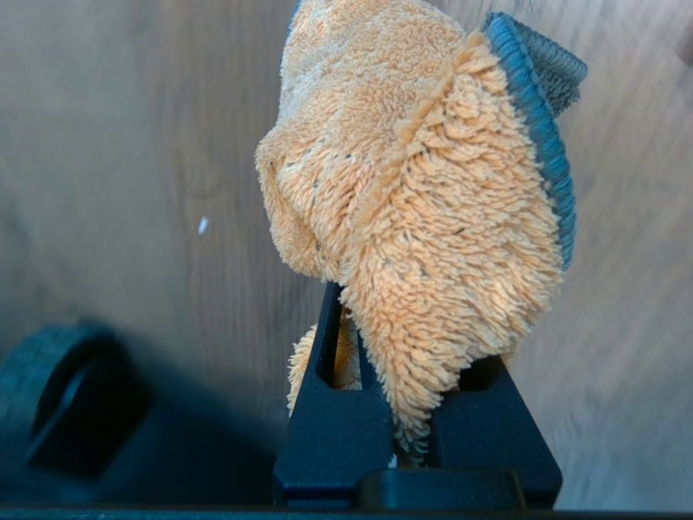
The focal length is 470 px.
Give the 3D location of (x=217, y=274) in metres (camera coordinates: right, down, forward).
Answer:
(-0.116, 0.012, 0.423)

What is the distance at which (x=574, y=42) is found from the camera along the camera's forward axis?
10.57 inches

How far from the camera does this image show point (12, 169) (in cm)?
39.2

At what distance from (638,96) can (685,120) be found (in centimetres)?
3.5

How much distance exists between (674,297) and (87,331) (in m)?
0.530

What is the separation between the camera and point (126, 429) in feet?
1.585

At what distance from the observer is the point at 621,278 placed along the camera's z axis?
1.171 ft

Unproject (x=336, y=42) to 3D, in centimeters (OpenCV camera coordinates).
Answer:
(-0.3, -6.2, 13.3)

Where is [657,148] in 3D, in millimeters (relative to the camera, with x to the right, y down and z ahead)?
(202, -72, 296)

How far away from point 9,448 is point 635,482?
609 mm

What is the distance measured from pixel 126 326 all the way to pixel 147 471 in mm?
148

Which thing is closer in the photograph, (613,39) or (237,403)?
(613,39)

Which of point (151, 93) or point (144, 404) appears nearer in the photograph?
point (151, 93)

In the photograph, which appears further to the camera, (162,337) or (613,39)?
(162,337)

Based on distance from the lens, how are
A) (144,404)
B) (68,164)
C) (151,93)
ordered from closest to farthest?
(151,93) → (68,164) → (144,404)

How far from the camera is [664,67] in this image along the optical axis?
0.878ft

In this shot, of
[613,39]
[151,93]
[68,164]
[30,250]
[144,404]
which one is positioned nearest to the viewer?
[613,39]

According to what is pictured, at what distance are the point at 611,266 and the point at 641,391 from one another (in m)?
0.149

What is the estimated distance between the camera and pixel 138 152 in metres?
0.360

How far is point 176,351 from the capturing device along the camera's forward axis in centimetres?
50.1

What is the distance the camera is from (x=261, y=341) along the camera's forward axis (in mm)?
467

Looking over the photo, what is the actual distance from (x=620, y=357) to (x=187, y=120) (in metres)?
0.406

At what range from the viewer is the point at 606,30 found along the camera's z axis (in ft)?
0.858
